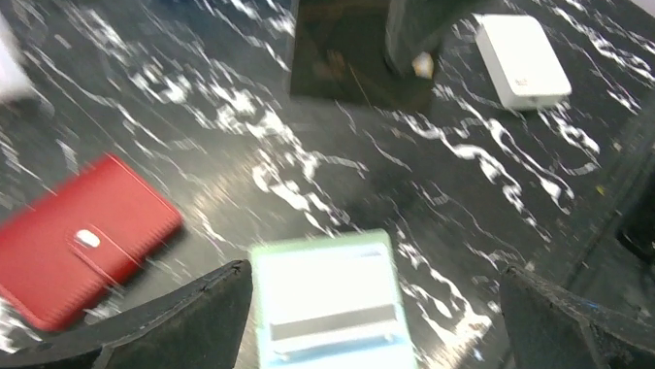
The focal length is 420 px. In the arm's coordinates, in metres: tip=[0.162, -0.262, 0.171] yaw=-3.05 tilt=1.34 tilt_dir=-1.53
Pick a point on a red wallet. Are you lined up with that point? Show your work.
Red wallet: at (72, 245)
Where the gripper would land if it went straight down: (329, 346)
Offset right in the image ≈ -0.165 m
Offset up in the image ≈ 0.052 m
Image right, in the arm's axes = (cos(yaw), sin(yaw)) = (cos(-3.05), sin(-3.05)) = (-0.996, -0.091)
Image up, in the arm's axes = (-sin(yaw), cos(yaw)) = (0.091, -0.996)
Move = offset right * image right + offset up * image up = -0.165 * (-0.996, -0.091) + 0.052 * (0.091, -0.996) = (0.169, -0.037) m
Goal = tip + move = (0.162, -0.262) + (0.169, -0.037) = (0.331, -0.299) m
Distance to move = sqrt(0.169^2 + (-0.037)^2) = 0.173 m
Lined up (within 0.02 m)? 0.173 >= 0.02, so no
